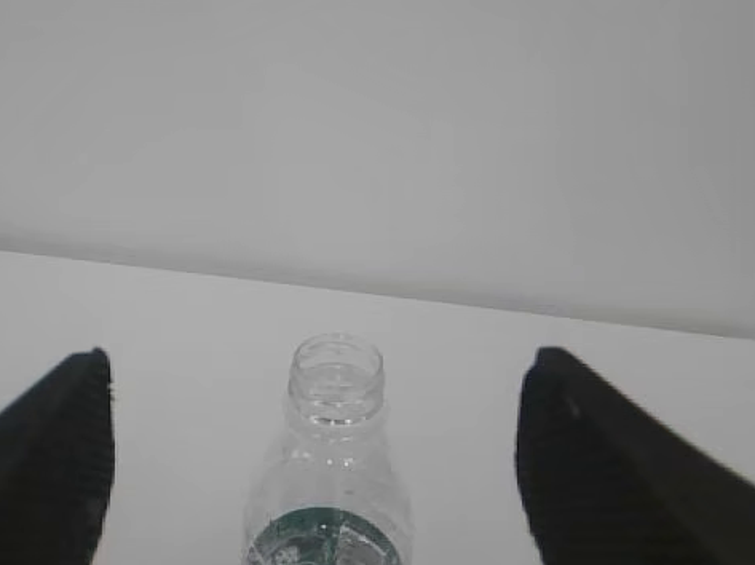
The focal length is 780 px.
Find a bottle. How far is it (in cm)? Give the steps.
Pixel: (329, 513)
Edges: (259, 478), (398, 478)
Size in pixels = 398 - 259 = 139 px
Real size ≈ 4.7 cm
Distance = focal length * real size / size in pixels = 780 * 4.7 / 139 = 26.4 cm
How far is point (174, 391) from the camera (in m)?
0.474
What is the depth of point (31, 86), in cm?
54.7
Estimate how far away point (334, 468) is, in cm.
24.6
